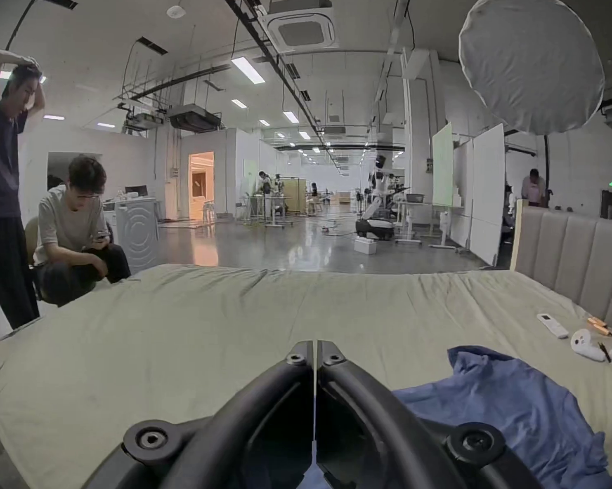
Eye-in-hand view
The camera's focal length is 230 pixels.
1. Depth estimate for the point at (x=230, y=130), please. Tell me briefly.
Estimated at 645 cm.
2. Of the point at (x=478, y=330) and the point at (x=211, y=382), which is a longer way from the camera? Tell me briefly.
Farther: the point at (x=478, y=330)
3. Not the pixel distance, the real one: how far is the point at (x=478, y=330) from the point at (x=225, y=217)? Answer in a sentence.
I get 706 cm.
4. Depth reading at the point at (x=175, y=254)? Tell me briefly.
Approximately 337 cm.
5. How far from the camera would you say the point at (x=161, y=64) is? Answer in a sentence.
The camera is 401 cm from the point at (x=161, y=64).
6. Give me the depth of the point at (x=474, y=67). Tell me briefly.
Roughly 77 cm.
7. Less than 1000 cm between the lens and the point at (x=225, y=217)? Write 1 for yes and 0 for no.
1
